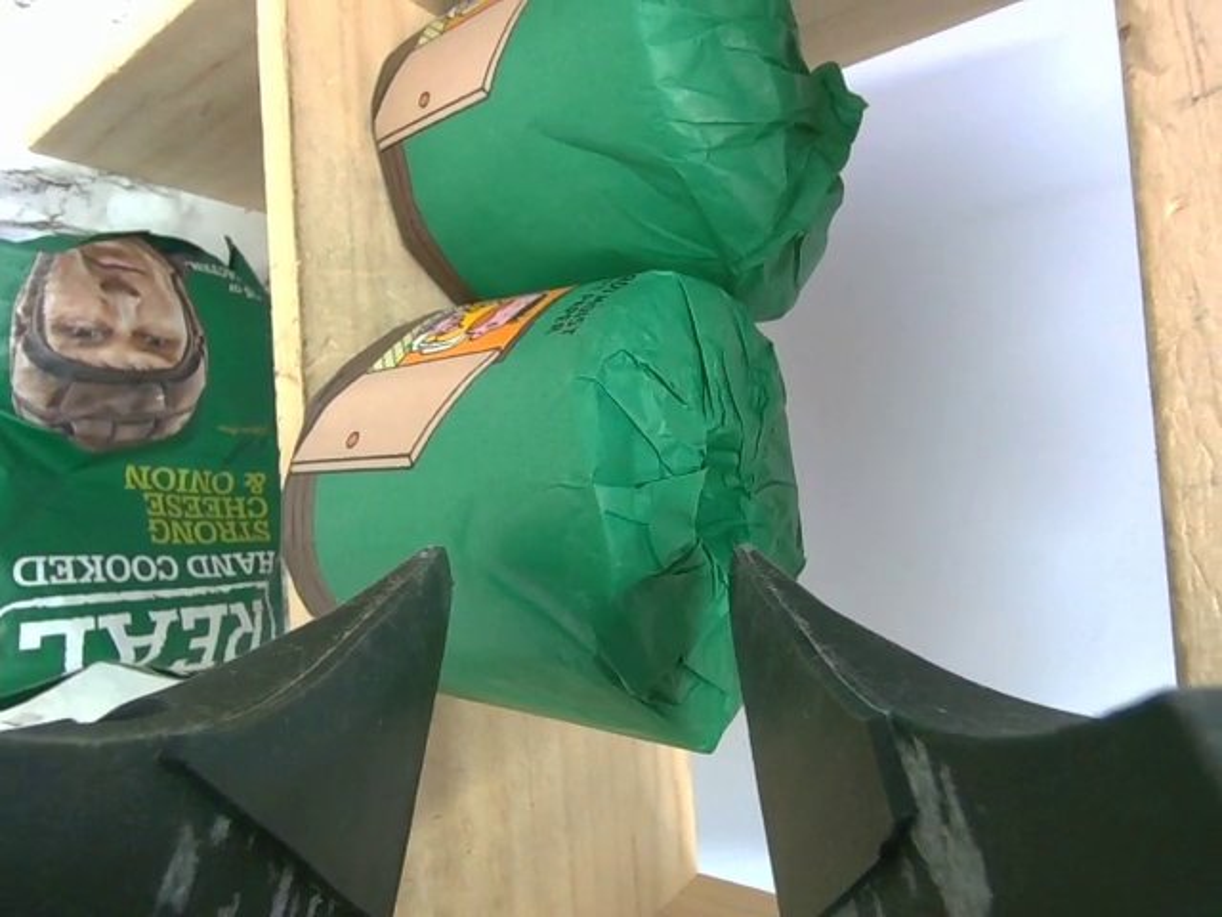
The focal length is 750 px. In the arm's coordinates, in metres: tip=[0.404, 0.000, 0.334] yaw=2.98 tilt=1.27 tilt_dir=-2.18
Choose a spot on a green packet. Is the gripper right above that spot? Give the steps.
Green packet: at (583, 440)
Spot straight below the gripper: (578, 561)
Gap right in the image ≈ -0.002 m
Gap up in the image ≈ 0.023 m
Image right, in the arm's axes = (cos(yaw), sin(yaw)) = (cos(2.98), sin(2.98)) = (-0.987, 0.161)
Image up, in the arm's axes = (-sin(yaw), cos(yaw)) = (-0.161, -0.987)
Move = gap right × image right + gap up × image up = -0.002 × (-0.987, 0.161) + 0.023 × (-0.161, -0.987) = (-0.002, -0.023) m
Goal = tip + move = (0.404, 0.000) + (-0.002, -0.023) = (0.402, -0.023) m
Length of the move = √((-0.002)² + (-0.023)²) = 0.023 m
Lined up (within 0.02 m)? 0.023 ≥ 0.02, so no
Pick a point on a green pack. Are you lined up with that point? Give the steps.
Green pack: at (569, 142)
Spot straight below the gripper: (578, 561)
Gap right in the image ≈ 0.023 m
Gap up in the image ≈ 0.112 m
Image right, in the arm's axes = (cos(yaw), sin(yaw)) = (cos(2.98), sin(2.98)) = (-0.987, 0.161)
Image up, in the arm's axes = (-sin(yaw), cos(yaw)) = (-0.161, -0.987)
Move = gap right × image right + gap up × image up = 0.023 × (-0.987, 0.161) + 0.112 × (-0.161, -0.987) = (-0.041, -0.107) m
Goal = tip + move = (0.404, 0.000) + (-0.041, -0.107) = (0.363, -0.107) m
Length of the move = √((-0.041)² + (-0.107)²) = 0.115 m
Lined up (within 0.02 m)? 0.115 ≥ 0.02, so no
